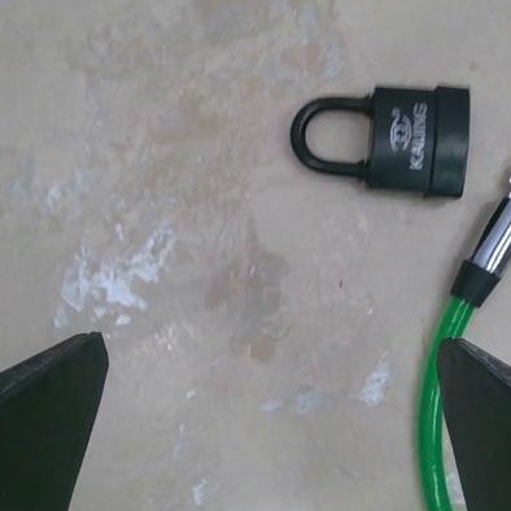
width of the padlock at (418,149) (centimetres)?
5.0 centimetres
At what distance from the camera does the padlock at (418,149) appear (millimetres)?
273 millimetres
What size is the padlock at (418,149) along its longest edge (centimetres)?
8.7 centimetres
